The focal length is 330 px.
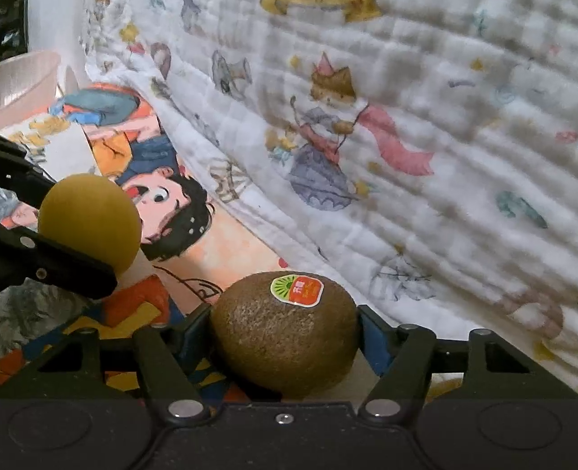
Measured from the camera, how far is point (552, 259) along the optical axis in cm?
10.4

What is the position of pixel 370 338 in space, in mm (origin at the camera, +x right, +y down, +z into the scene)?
(30, 38, 116)

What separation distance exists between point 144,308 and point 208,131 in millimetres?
129

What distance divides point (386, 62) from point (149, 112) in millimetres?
221

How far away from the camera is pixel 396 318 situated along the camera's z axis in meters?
0.173

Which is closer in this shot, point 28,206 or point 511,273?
point 511,273

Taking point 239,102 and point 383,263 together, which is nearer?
point 383,263

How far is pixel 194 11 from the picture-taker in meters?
0.193

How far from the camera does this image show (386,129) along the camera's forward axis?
5.42 inches

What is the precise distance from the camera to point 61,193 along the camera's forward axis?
134 mm

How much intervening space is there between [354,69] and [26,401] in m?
0.161

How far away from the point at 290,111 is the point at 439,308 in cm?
13.0

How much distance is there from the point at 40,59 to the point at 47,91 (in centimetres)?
29.6

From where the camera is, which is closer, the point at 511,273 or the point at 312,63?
the point at 511,273

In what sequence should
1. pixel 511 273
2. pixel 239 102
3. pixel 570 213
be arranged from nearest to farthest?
pixel 570 213 → pixel 511 273 → pixel 239 102

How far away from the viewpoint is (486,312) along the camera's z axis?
13.9 cm

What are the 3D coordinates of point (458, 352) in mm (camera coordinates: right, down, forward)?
(47, 32, 80)

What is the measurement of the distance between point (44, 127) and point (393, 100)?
0.301 metres

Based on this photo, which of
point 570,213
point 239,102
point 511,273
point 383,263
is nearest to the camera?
point 570,213

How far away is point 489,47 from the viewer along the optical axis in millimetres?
91

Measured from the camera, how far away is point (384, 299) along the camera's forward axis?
0.175 metres

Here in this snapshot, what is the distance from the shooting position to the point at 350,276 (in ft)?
0.599

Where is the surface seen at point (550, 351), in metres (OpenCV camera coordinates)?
(0.127, 0.057, 0.119)
